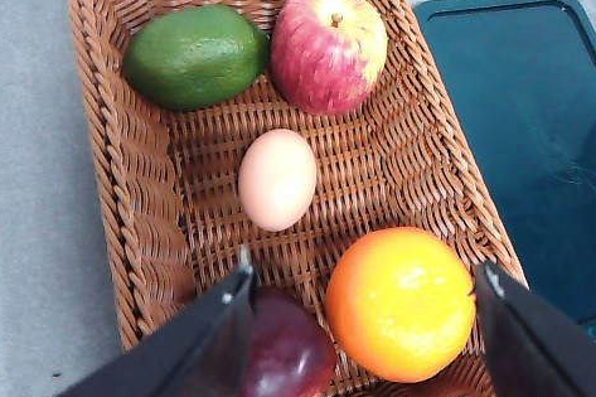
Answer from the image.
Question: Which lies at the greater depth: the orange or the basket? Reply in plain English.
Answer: It would be the basket.

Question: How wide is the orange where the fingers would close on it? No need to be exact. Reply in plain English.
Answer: Maybe 75 mm.

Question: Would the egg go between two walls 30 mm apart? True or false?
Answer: False

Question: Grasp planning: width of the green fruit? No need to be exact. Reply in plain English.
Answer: About 55 mm.

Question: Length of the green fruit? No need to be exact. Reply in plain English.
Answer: It measures roughly 83 mm.

